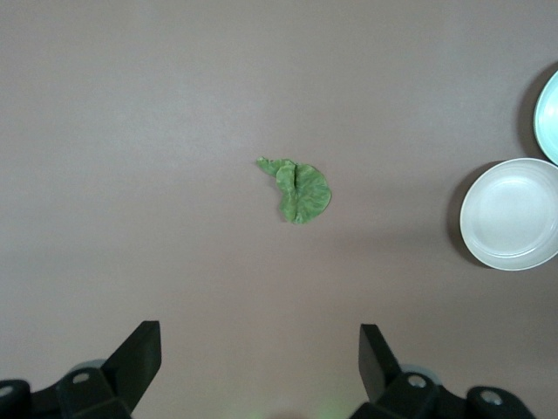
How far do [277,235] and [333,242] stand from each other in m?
0.105

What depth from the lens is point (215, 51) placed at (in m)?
0.584

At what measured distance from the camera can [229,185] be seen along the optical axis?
2.045 feet

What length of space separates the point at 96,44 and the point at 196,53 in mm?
180

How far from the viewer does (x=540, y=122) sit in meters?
0.559

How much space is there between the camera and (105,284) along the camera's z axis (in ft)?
2.200

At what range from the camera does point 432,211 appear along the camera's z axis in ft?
2.005

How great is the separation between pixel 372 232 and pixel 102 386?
56.6 centimetres

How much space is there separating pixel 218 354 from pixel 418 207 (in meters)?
0.486

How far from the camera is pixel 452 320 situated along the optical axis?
64.5 centimetres

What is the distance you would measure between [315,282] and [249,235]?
0.505 ft

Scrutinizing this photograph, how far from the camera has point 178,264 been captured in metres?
0.655

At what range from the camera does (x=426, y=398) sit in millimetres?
98

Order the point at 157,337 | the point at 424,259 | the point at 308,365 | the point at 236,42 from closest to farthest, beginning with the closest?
the point at 157,337, the point at 236,42, the point at 424,259, the point at 308,365

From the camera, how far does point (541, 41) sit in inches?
21.78

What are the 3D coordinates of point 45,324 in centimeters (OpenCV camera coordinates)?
(-48.9, 23.0, 69.3)

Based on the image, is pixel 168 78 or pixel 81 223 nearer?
pixel 168 78

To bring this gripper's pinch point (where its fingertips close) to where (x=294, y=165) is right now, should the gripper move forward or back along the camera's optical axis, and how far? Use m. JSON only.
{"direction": "forward", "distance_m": 0.439}

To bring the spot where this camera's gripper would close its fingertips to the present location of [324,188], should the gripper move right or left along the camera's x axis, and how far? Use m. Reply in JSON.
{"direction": "right", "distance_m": 0.088}

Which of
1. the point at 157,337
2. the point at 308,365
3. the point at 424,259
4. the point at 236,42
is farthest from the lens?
the point at 308,365

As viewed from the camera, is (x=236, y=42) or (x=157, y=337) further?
(x=236, y=42)

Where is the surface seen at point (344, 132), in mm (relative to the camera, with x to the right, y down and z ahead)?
(111, -143, 596)

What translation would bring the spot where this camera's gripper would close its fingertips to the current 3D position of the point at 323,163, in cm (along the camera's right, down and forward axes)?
(8.4, -15.1, 44.4)

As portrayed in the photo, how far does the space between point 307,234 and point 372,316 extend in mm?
206

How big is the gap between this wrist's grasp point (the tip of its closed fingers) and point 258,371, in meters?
0.585

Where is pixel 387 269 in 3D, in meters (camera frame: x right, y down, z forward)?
(0.199, 0.105, 0.635)

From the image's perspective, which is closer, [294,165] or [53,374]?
[294,165]
